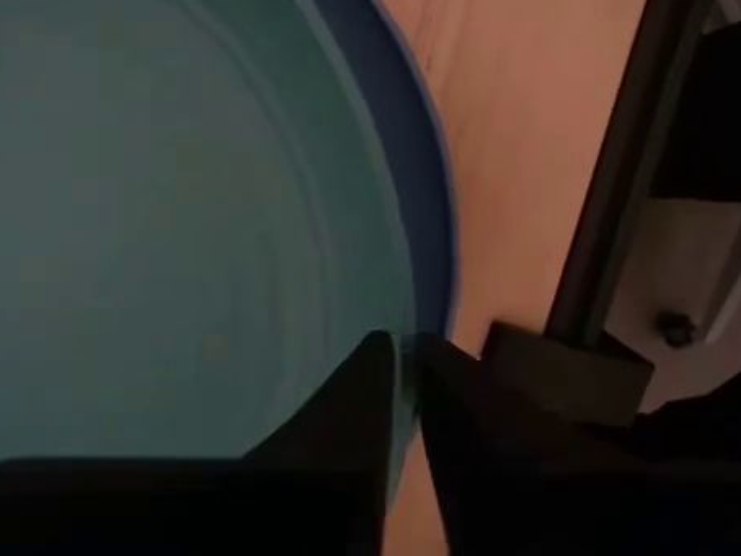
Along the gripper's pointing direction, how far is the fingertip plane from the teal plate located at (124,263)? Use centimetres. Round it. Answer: The teal plate located at (124,263): 7 cm.
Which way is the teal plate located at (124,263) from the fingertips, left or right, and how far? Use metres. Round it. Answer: About 0.09 m left, I think.
